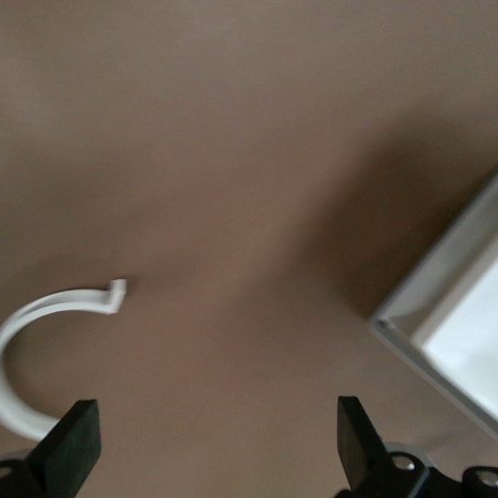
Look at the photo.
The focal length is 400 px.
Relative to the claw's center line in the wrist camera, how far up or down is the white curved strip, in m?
0.127m down

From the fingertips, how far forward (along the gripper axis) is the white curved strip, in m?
0.219m

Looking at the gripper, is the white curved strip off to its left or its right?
Left

